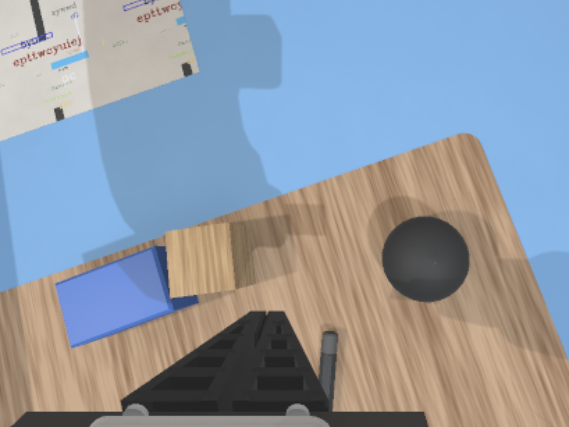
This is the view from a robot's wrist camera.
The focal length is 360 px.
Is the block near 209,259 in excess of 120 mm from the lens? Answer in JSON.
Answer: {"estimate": true}
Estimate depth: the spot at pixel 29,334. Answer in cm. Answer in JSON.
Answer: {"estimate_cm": 23.9}
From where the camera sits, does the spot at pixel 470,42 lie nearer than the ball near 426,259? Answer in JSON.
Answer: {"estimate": false}
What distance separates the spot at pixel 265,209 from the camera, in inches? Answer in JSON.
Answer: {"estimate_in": 8.5}
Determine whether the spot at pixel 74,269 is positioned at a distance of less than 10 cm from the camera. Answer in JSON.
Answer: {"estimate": false}
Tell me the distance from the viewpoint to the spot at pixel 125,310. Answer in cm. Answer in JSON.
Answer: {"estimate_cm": 19.3}
